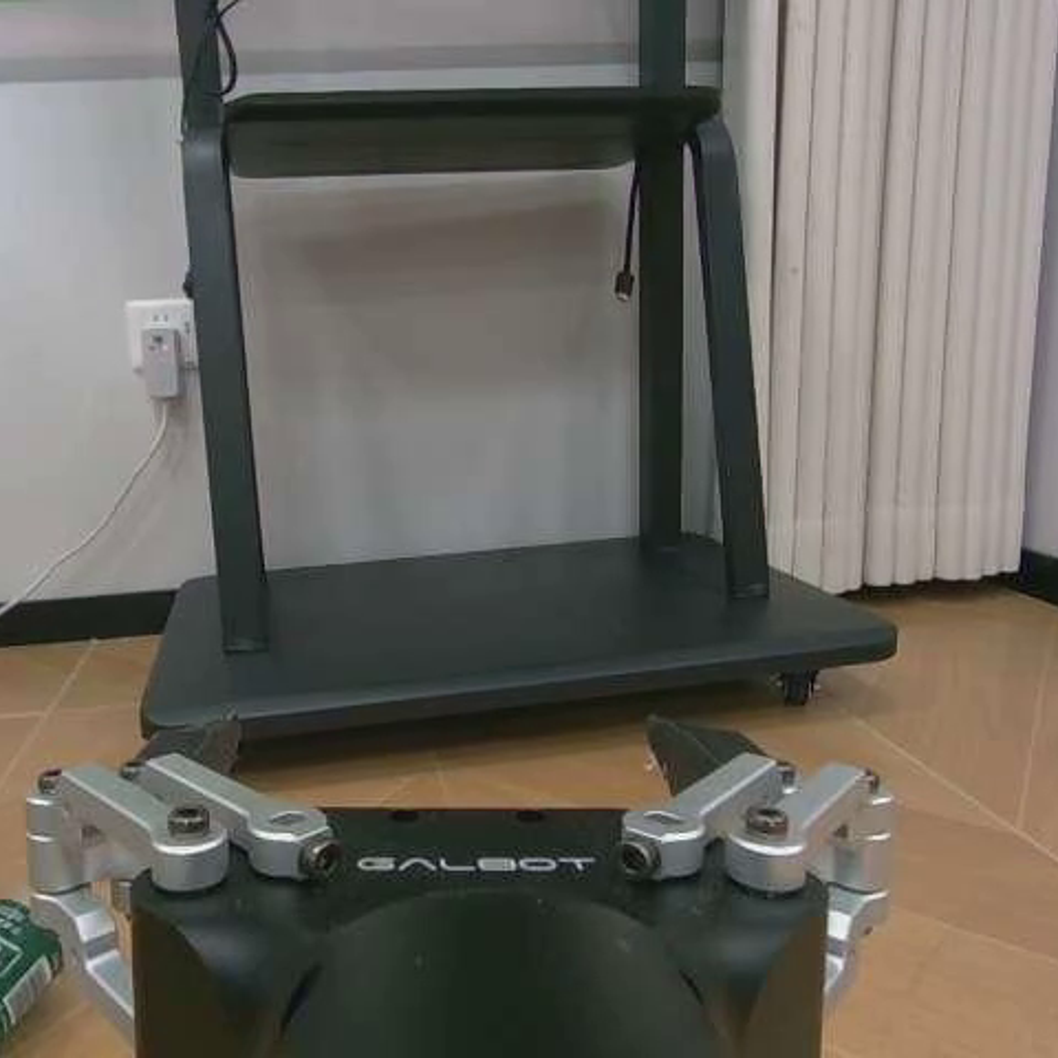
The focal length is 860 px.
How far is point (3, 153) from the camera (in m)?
1.016
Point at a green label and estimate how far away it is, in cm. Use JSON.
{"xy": [5, 959], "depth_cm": 46.9}
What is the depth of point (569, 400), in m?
1.160
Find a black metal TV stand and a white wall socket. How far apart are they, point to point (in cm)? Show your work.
Black metal TV stand: at (314, 649), depth ≈ 82.9 cm
White wall socket: at (166, 314), depth ≈ 107.2 cm
Difference in the image plane ≈ 43.9 cm
Depth difference = 107.2 − 82.9 = 24.3 cm
Distance = √(difference in the image plane² + depth difference²) = √(43.9² + 24.3²) = 50.2 cm
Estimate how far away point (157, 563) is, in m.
1.146
